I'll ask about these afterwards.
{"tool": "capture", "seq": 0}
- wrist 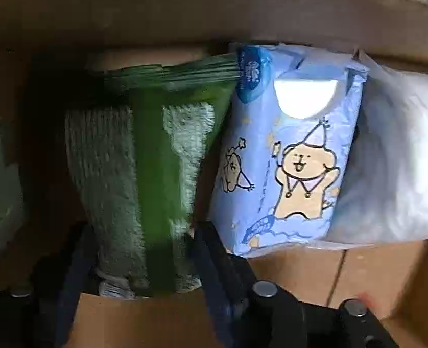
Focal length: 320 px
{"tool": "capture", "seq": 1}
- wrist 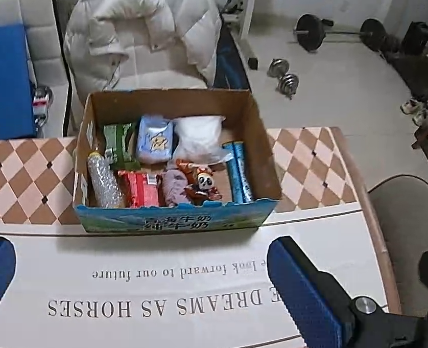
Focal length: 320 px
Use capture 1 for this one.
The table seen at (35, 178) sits 0.570 meters from the camera.
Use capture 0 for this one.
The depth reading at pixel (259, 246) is 0.152 meters.
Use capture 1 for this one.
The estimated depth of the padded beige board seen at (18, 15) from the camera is 0.872 meters.
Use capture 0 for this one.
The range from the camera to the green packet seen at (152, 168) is 0.112 meters.
